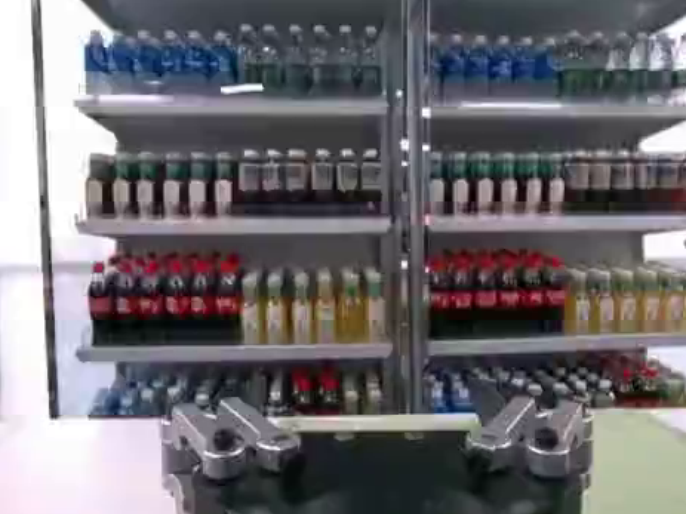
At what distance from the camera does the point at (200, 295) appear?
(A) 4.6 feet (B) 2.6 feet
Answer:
A
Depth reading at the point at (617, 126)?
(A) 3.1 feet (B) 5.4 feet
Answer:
B
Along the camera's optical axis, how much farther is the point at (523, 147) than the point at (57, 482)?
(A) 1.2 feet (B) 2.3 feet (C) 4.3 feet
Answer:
C
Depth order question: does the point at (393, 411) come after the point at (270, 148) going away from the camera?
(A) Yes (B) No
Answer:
B
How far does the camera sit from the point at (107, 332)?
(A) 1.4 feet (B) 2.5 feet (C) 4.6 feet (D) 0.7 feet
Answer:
C
